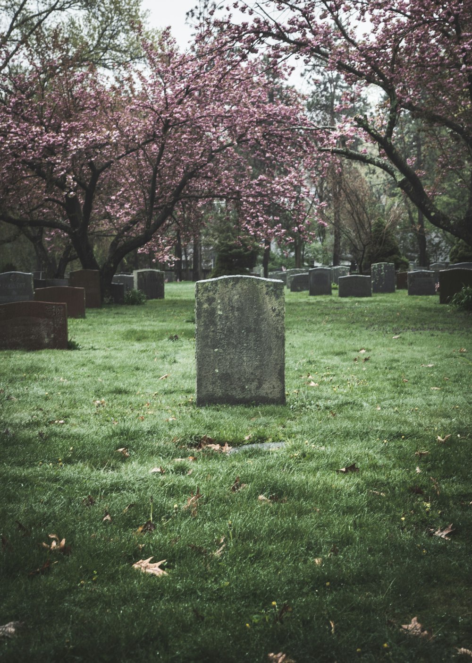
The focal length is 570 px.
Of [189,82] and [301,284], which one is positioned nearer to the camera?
[189,82]

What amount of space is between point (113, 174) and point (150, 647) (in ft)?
76.4

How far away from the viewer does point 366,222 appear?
30484mm

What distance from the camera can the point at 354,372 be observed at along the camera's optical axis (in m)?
8.20

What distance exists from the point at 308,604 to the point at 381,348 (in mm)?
7846

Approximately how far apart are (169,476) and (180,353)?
18.4 ft

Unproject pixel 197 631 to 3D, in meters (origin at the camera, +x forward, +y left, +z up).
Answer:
(2.57, 0.18, -1.36)

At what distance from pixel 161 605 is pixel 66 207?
20394 mm

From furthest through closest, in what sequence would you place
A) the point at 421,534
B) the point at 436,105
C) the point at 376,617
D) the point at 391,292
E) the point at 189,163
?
the point at 391,292, the point at 189,163, the point at 436,105, the point at 421,534, the point at 376,617

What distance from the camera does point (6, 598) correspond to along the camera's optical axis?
2.75 metres

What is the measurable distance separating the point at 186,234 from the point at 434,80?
12.0 m

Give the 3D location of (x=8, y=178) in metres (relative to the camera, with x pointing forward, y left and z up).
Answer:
(19.27, 7.72, 5.19)

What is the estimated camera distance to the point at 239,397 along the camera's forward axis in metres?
6.29

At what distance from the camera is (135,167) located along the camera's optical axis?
2291 cm

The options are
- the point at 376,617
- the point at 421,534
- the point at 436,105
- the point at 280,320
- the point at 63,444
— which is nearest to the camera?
the point at 376,617

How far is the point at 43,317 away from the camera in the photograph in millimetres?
9641

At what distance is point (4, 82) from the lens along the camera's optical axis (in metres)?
21.3

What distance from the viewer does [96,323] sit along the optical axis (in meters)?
14.3

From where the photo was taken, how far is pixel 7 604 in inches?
106

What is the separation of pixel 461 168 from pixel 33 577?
65.8ft

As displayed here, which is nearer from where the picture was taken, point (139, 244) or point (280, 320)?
point (280, 320)

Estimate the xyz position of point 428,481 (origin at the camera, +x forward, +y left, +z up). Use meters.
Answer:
(4.18, -1.42, -1.10)

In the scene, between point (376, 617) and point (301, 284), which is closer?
point (376, 617)
